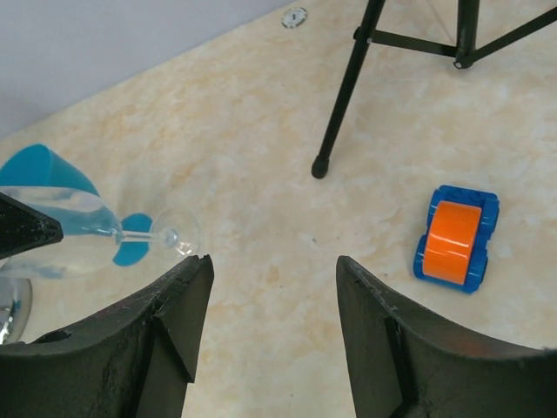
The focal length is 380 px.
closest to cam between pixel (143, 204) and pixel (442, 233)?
Pixel (442, 233).
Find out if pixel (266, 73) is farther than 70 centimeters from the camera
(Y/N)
N.
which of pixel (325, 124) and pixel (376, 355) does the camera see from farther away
Pixel (325, 124).
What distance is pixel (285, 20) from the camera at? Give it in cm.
57.6 centimeters.
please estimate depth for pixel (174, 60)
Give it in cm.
64.0 centimeters.
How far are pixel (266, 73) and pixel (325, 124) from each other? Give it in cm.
14.0 centimeters.
